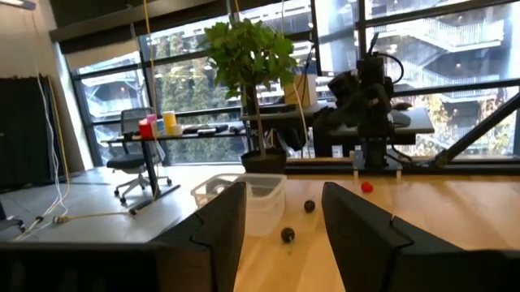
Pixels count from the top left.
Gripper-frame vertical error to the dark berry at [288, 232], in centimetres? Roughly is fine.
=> 24 cm down.
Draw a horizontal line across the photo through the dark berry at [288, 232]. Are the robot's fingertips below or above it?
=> Above.
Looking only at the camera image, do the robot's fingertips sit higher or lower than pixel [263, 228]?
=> Higher.
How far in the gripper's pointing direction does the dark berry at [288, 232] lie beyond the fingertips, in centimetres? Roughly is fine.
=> 29 cm.
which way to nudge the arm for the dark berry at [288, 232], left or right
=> Right.
